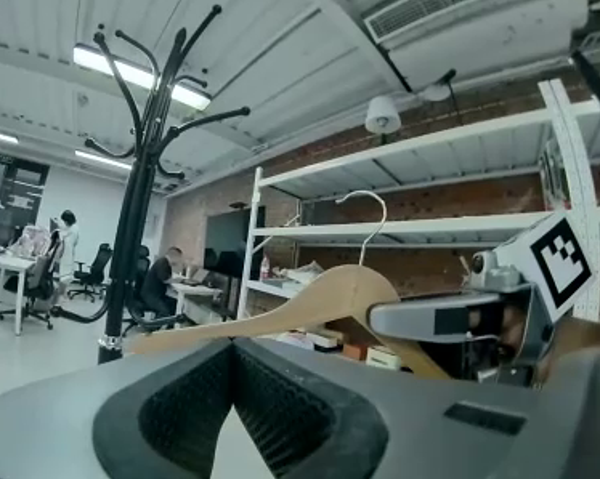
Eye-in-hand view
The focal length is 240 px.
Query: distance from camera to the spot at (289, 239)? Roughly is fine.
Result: Approx. 246 centimeters.
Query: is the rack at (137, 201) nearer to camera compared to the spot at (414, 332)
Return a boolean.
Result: False
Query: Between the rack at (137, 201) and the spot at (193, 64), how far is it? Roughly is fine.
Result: Approx. 217 centimeters.
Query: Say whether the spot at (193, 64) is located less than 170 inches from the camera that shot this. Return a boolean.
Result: True
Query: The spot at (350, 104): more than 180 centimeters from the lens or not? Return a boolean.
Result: True
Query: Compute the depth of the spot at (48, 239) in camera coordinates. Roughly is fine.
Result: Approx. 195 centimeters.
